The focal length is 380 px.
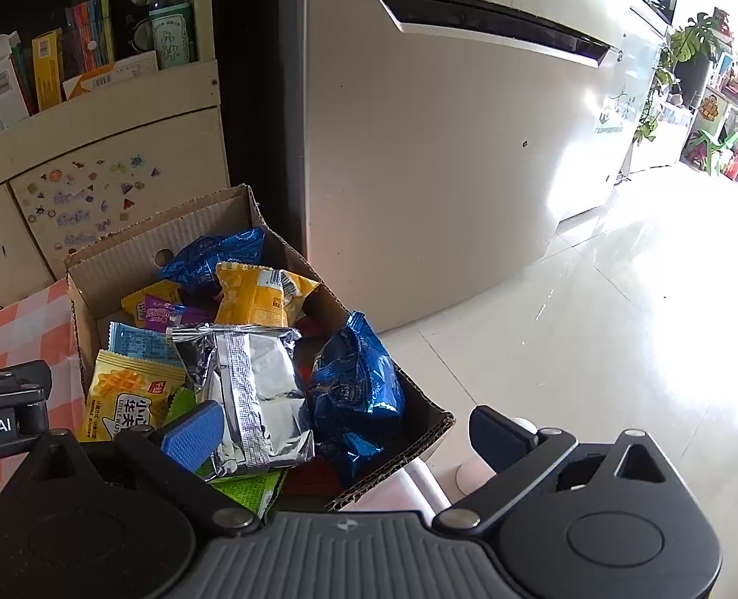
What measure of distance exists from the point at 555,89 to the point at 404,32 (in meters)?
0.306

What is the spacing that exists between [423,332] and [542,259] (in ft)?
1.488

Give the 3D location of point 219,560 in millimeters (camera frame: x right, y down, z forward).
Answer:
(-21, 38, 43)

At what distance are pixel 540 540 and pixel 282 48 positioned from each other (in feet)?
1.591

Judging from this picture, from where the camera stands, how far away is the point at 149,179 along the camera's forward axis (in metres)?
0.387

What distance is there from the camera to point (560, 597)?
0.115 feet

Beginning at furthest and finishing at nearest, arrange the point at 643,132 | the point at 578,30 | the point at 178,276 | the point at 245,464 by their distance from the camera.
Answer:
the point at 643,132 > the point at 578,30 > the point at 178,276 > the point at 245,464

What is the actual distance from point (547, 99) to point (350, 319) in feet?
1.626

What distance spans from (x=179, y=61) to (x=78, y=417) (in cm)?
39.2

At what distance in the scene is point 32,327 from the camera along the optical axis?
0.319m

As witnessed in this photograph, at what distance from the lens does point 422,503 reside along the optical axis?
246 millimetres

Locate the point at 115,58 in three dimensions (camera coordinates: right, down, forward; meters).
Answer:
(-0.297, -0.298, 0.319)

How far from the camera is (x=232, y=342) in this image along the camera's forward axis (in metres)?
0.194

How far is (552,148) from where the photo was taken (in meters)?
0.584

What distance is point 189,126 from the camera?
1.224ft

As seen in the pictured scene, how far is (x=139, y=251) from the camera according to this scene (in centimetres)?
30.8

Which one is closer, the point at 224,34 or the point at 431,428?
the point at 431,428

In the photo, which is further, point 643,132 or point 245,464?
point 643,132

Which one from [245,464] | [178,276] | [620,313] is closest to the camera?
[245,464]

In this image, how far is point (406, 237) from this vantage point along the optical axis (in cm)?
54.5

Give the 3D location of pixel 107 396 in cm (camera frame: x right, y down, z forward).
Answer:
(-16.3, 5.9, 19.5)

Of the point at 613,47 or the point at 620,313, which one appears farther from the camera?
the point at 620,313

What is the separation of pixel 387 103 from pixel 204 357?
0.321 m
